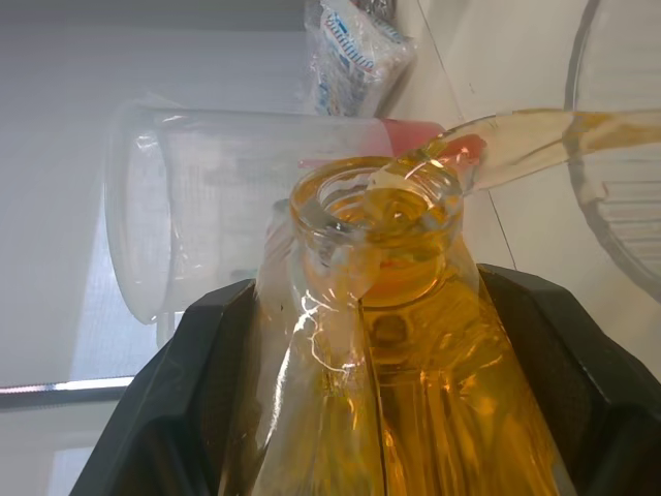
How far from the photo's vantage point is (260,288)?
0.287ft

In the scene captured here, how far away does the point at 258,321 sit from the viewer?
0.081 metres

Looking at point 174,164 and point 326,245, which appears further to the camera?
point 174,164

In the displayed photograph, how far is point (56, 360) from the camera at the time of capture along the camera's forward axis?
2.324 ft

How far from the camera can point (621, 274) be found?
0.539 feet

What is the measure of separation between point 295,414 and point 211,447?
0.55 inches

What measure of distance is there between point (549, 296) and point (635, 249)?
11.5 centimetres

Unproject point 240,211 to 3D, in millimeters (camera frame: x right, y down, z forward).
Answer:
(-65, -27, 297)

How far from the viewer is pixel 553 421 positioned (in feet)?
0.218

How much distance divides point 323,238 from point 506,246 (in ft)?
0.684

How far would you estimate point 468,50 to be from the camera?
0.292 m

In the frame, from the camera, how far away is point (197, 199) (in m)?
0.293

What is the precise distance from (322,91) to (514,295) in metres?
0.501

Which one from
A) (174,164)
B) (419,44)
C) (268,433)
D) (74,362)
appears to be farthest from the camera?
(74,362)

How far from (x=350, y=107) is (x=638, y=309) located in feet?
1.302

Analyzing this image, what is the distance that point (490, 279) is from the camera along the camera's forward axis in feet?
0.283

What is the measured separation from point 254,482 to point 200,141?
28.2 cm

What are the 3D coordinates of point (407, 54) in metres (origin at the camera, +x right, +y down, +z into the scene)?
(0.076, -0.189, 0.394)

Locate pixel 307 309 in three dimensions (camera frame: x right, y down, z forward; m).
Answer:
(-0.004, 0.012, 0.077)

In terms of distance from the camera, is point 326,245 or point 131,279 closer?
point 326,245

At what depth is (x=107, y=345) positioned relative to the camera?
72.7cm

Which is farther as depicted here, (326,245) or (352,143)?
(352,143)

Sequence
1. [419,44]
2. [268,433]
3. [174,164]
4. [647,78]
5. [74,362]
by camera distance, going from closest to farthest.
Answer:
[268,433] → [647,78] → [174,164] → [419,44] → [74,362]
